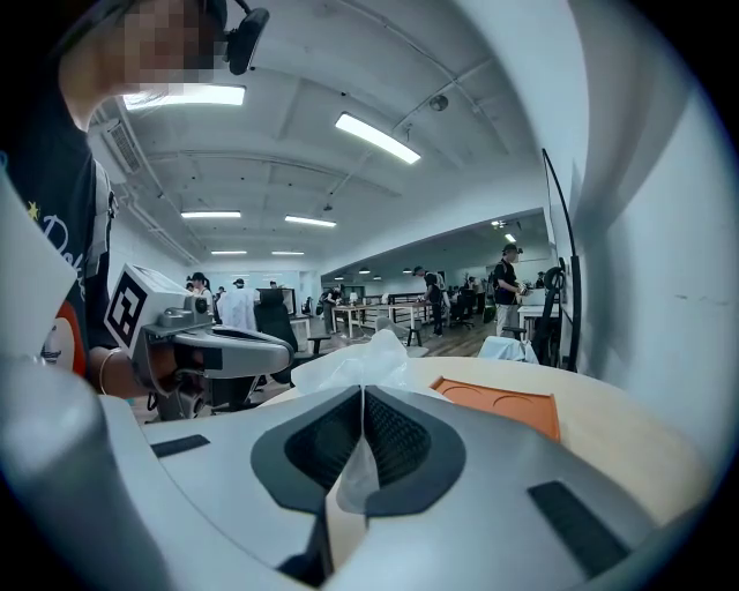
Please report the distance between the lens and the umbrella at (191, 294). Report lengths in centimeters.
I don't see the umbrella anywhere in the frame.
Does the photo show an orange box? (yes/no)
yes
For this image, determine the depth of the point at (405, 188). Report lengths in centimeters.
347 cm
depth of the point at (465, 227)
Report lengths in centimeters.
273 cm
